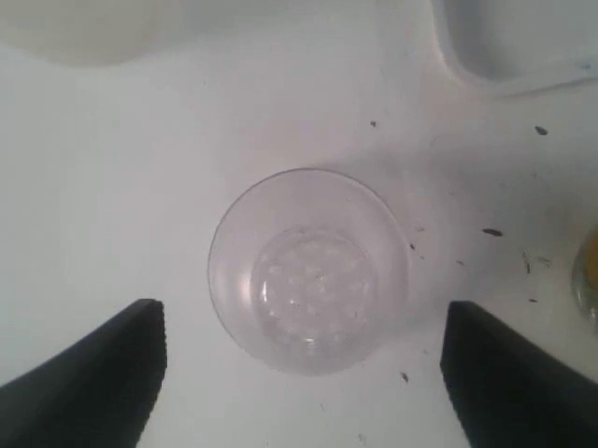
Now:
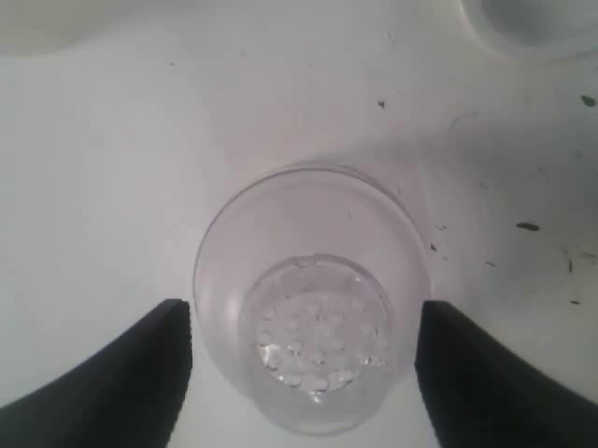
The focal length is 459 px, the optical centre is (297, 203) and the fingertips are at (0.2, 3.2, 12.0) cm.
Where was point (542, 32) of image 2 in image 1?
[503, 71]
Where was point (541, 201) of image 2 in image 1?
[503, 211]
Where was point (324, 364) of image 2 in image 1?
[318, 316]
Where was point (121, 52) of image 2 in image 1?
[159, 72]
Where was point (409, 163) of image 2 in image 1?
[394, 173]
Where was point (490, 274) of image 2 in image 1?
[459, 272]
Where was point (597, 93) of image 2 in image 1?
[549, 125]
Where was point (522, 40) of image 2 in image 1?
[488, 78]
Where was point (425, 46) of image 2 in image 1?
[410, 79]
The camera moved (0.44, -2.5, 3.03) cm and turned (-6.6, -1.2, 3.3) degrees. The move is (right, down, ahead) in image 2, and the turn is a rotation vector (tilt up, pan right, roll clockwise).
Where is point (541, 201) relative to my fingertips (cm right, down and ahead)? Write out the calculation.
Same point in image 1: (503, 211)
Lens distortion: small
With the camera's turn undone = (503, 211) rotated by (6.6, 1.2, -3.3) degrees = (515, 145)
Parallax in y = 145 − 201 = -56 px
Pixels from centre = 145 − 203 = -58 px
Depth = (focal length × move down − pixels from centre × move ahead) ÷ parallax = (459 × (-2.5) − (-58) × 3.03) ÷ (-56) = (-1147.5 − (-175.74)) ÷ (-56) = -971.76 ÷ (-56) = 17.4 cm
Right of the camera ≈ 9.1 cm
Down from the camera ≈ -0.1 cm
Offset = (right, down, depth) − fingertips = (9.1, -0.1, 17.4) − (0.2, 3.2, 12.0) = (8.9, -3.3, 5.4) cm
Between the fingers? no
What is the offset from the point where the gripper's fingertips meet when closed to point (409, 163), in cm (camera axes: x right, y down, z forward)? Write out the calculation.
Same point in image 1: (394, 173)
Lens distortion: small
With the camera's turn undone = (394, 173) rotated by (6.6, 1.2, -3.3) degrees = (402, 113)
Parallax in y = 113 − 163 = -50 px
Pixels from centre = 113 − 203 = -90 px
Depth = (focal length × move down − pixels from centre × move ahead) ÷ parallax = (459 × (-2.5) − (-90) × 3.03) ÷ (-50) = (-1147.5 − (-272.7)) ÷ (-50) = -874.8 ÷ (-50) = 17.5 cm
Right of the camera = (x − centre x) × depth ÷ focal length = (409 − 297) × 17.5 ÷ 459 = 4.3 cm
Down from the camera = (y − centre y) × depth ÷ focal length = (163 − 203) × 17.5 ÷ 459 = -1.5 cm
Offset = (right, down, depth) − fingertips = (4.3, -1.5, 17.5) − (0.2, 3.2, 12.0) = (4.1, -4.7, 5.5) cm
Between the fingers? no
